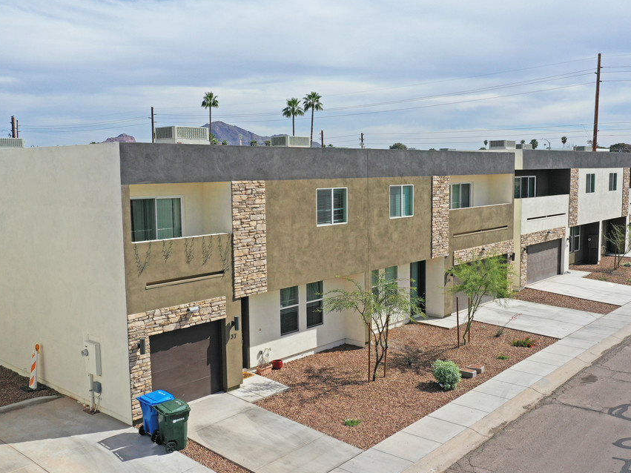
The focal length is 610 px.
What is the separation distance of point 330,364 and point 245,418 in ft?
14.4

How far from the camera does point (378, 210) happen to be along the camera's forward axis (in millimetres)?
19883

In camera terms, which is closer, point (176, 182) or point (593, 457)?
point (593, 457)

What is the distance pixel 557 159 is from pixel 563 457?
20309 millimetres

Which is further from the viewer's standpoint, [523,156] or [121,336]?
[523,156]

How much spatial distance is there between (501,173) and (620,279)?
10163 mm

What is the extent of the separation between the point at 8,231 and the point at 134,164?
6.30 metres

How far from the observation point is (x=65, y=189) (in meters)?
15.1

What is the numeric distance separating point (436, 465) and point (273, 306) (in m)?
7.33

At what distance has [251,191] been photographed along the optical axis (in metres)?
16.1

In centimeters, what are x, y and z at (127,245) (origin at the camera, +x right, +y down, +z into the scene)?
(-415, 21, 1366)

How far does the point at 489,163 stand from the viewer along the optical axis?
82.6 ft

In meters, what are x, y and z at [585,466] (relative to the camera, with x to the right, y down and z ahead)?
(5.37, 4.58, 11.84)

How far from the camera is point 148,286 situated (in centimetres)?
1415

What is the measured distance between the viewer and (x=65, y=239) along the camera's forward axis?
50.5ft

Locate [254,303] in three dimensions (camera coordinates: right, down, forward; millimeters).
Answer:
(-1728, 1915, 17438)

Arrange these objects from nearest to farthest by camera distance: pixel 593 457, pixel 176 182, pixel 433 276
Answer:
pixel 593 457, pixel 176 182, pixel 433 276

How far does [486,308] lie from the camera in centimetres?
2523

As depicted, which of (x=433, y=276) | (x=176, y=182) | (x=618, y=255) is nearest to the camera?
(x=176, y=182)

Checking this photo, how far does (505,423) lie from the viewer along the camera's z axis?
14.0m

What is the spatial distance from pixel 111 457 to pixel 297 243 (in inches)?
294

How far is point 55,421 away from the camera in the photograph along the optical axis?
14.4 m

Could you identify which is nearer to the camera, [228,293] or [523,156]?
[228,293]
